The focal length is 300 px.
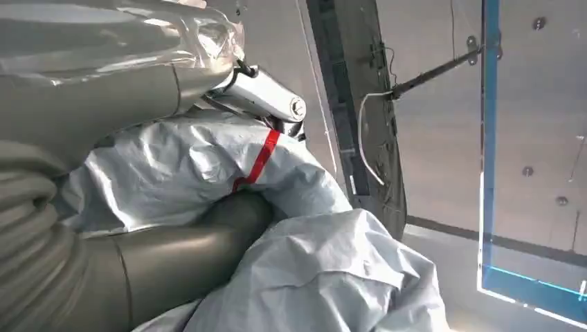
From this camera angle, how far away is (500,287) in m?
1.358

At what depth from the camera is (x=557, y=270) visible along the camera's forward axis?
4.666 ft

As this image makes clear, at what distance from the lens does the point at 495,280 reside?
4.539 ft

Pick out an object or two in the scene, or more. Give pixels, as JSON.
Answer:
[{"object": "red strip", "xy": [259, 159]}]
